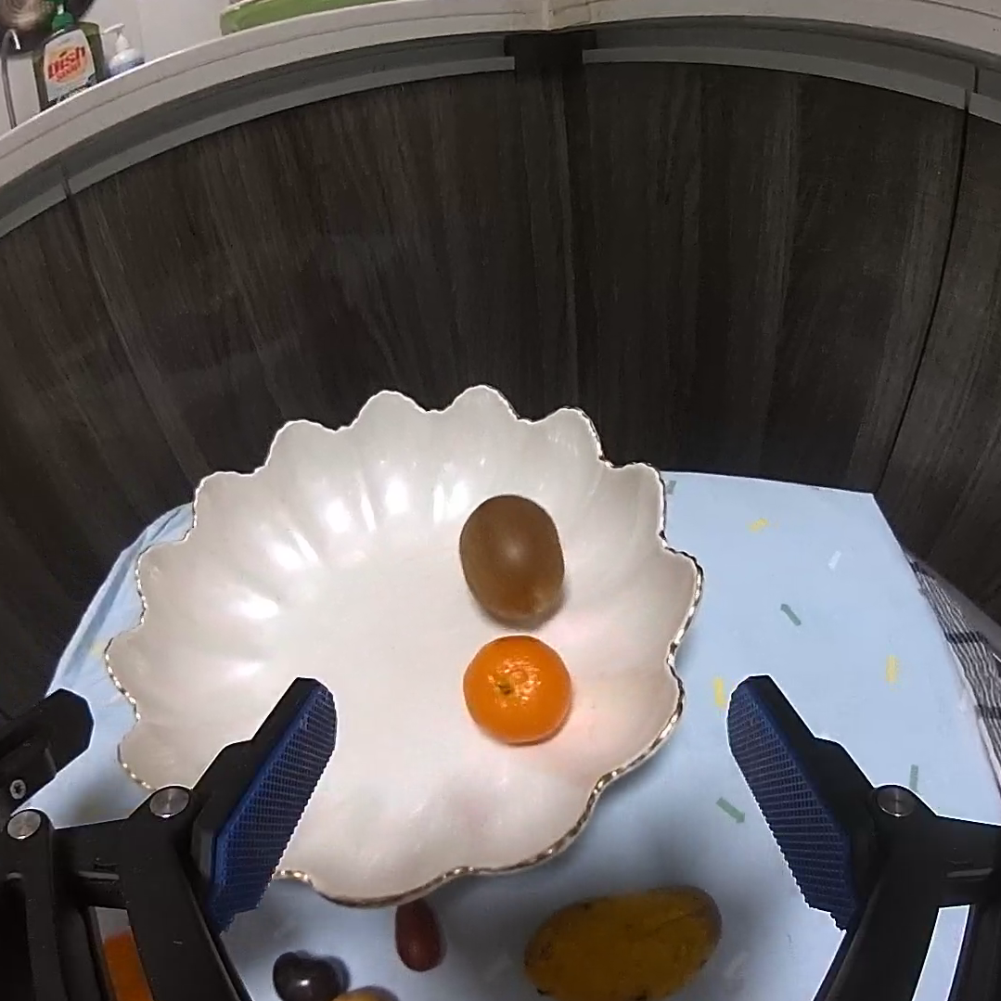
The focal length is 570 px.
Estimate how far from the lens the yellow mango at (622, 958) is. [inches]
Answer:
Approximately 6.1 inches.
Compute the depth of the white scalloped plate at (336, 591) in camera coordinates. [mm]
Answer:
Approximately 321 millimetres.
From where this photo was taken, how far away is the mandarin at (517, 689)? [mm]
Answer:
Approximately 234 millimetres.
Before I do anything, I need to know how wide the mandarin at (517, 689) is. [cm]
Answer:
Approximately 4.8 centimetres.
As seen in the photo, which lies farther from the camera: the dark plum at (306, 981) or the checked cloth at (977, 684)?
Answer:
The checked cloth.
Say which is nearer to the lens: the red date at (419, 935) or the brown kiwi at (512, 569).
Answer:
The red date.
